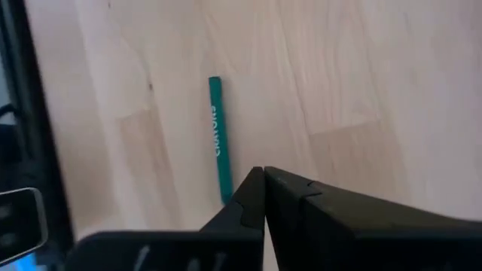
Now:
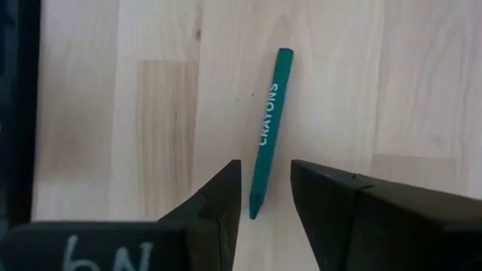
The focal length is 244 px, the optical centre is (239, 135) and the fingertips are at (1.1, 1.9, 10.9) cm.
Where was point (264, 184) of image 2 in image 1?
[230, 185]
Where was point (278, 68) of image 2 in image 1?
[212, 94]
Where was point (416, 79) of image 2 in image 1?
[324, 64]
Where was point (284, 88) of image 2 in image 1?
[220, 107]
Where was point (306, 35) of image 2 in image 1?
[226, 58]
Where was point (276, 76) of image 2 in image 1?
[212, 100]
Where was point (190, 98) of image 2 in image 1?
[158, 134]
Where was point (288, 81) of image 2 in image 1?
[222, 101]
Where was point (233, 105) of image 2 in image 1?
[188, 130]
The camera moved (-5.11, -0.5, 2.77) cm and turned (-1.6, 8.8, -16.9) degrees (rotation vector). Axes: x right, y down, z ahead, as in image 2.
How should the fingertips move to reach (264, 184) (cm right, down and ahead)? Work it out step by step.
Same point in image 1: (230, 185)
Lens distortion: small
Without the rotation = (230, 185) rotated by (1.6, -8.8, 16.9) degrees = (179, 169)
Shift in x = 179 - 264 = -85 px
Pixels from centre = 179 - 239 = -60 px
Depth = (focal length × move right - pixels from centre × move ahead) / shift = (244 × (-5.11) - (-60) × 2.77) / (-85) = (-1246.84 - (-166.2)) / (-85) = -1080.64 / (-85) = 12.7 cm
Right of the camera = (x - centre x) × depth / focal length = (264 - 239) × 12.7 / 244 = 1.3 cm
Down from the camera = (y - centre y) × depth / focal length = (184 - 135) × 12.7 / 244 = 2.6 cm
Offset = (right, down, depth) - fingertips = (1.3, 2.6, 12.7) - (1.1, 1.9, 10.9) = (0.2, 0.7, 1.8) cm
Between the fingers? maybe
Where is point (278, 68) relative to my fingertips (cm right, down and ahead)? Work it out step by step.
Same point in image 1: (212, 94)
Lens distortion: small
Without the rotation = (212, 94) rotated by (1.6, -8.8, 16.9) degrees = (188, 74)
Shift in x = 188 - 278 = -90 px
Pixels from centre = 188 - 239 = -51 px
Depth = (focal length × move right - pixels from centre × move ahead) / shift = (244 × (-5.11) - (-51) × 2.77) / (-90) = (-1246.84 - (-141.27)) / (-90) = -1105.57 / (-90) = 12.3 cm
Right of the camera = (x - centre x) × depth / focal length = (278 - 239) × 12.3 / 244 = 2.0 cm
Down from the camera = (y - centre y) × depth / focal length = (68 - 135) × 12.3 / 244 = -3.4 cm
Offset = (right, down, depth) - fingertips = (2.0, -3.4, 12.3) - (1.1, 1.9, 10.9) = (0.9, -5.3, 1.4) cm
Between the fingers? no
